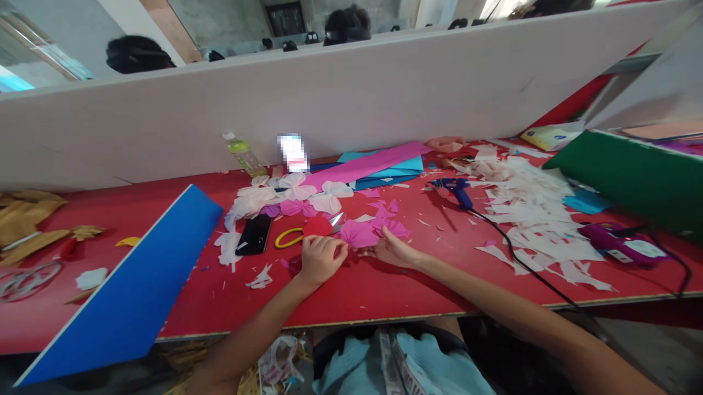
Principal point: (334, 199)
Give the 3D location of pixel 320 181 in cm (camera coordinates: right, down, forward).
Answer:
(-4.7, -7.9, 56.5)

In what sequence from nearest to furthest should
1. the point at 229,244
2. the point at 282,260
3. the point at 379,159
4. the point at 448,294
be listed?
the point at 448,294, the point at 282,260, the point at 229,244, the point at 379,159

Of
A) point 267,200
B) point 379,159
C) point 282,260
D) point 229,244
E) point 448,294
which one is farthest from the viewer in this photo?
point 379,159

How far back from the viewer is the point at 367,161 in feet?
1.953

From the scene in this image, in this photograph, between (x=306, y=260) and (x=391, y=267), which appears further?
(x=391, y=267)

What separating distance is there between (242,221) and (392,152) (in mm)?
579

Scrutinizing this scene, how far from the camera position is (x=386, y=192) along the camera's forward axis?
52.1 cm

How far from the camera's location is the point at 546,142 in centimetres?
58.2

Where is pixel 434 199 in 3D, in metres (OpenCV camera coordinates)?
(0.276, 0.001, 0.481)

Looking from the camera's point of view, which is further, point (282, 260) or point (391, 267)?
point (282, 260)

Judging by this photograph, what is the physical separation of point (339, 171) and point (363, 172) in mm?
80

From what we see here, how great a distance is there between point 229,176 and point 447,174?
2.660 feet

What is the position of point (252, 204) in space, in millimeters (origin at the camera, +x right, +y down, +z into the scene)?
(-233, 19, 487)

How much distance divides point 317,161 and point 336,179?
15.8cm

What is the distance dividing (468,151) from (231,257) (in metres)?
0.863

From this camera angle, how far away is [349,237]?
340mm

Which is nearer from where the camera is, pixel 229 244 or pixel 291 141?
pixel 229 244

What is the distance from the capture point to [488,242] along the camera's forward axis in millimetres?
379

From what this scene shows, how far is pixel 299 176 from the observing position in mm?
570

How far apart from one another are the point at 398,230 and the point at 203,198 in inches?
20.48

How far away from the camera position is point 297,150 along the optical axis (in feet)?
1.887

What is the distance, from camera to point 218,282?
383 mm

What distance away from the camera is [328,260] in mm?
294
